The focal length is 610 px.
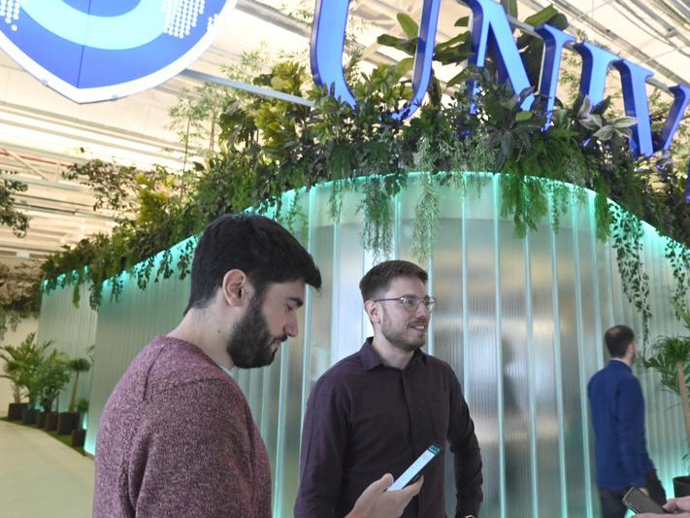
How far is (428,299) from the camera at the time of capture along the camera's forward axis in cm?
235

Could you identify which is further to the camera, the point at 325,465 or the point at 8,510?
the point at 8,510

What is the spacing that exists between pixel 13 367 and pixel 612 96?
14571 millimetres

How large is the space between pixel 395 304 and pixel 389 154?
197cm

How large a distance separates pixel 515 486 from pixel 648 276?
2.38 meters

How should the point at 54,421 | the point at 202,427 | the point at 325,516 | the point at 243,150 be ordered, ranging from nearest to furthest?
the point at 202,427, the point at 325,516, the point at 243,150, the point at 54,421

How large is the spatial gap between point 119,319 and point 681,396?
22.6ft

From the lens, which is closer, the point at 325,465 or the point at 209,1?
the point at 325,465

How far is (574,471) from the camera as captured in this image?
13.2 feet

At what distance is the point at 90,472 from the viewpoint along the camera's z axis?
27.8 feet

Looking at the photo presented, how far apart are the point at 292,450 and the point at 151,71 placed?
2.57 meters

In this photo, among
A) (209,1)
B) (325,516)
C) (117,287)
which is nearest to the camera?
(325,516)

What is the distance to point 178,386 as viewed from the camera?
39.8 inches

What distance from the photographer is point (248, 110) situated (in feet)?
16.4

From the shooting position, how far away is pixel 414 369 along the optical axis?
7.68 ft

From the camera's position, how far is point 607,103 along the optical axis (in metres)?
4.41

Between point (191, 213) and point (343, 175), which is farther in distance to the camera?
point (191, 213)

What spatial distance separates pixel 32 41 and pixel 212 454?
2.62m

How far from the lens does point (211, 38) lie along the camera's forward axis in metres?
3.36

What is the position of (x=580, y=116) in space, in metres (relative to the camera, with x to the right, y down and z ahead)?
(1.73, -1.05, 4.28)

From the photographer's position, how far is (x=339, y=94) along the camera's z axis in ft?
13.2

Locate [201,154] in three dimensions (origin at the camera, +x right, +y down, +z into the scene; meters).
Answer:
(-1.46, -1.10, 6.65)

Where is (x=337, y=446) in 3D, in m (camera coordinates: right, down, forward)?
(-0.02, 0.64, 2.13)
